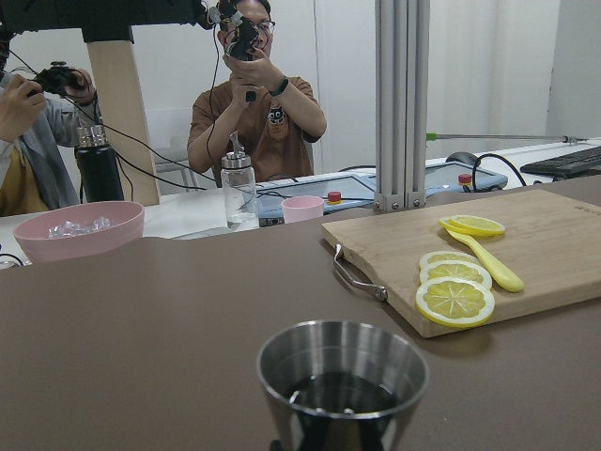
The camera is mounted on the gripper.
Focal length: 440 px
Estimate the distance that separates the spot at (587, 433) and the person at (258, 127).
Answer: 138.6 centimeters
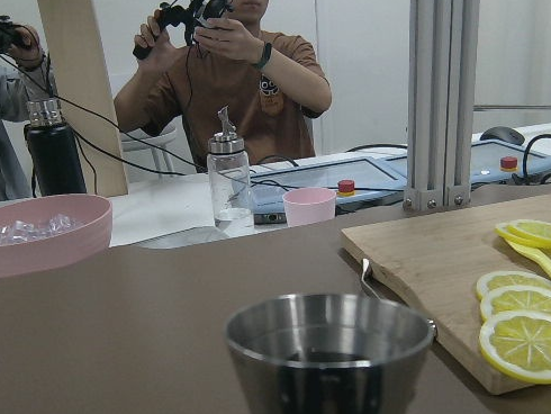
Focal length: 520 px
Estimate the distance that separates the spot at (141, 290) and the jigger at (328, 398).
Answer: 34.7 centimeters
